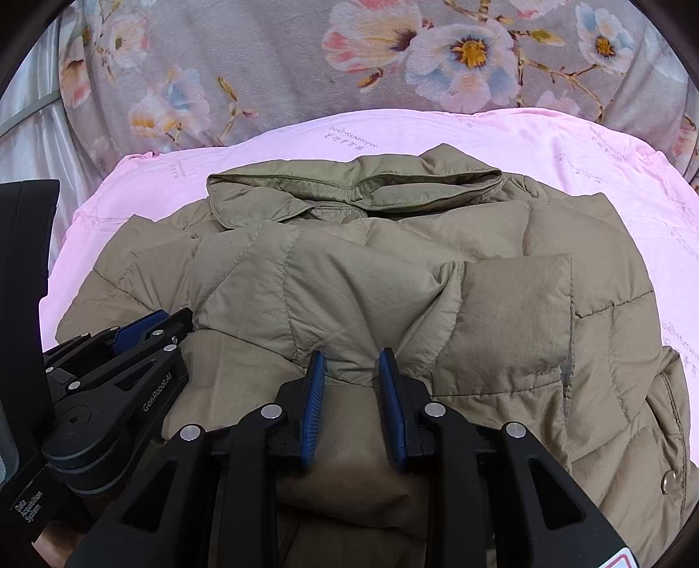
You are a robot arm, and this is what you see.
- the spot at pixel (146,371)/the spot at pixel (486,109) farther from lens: The spot at pixel (486,109).
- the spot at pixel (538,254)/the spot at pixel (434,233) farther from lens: The spot at pixel (434,233).
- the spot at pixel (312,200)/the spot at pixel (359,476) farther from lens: The spot at pixel (312,200).
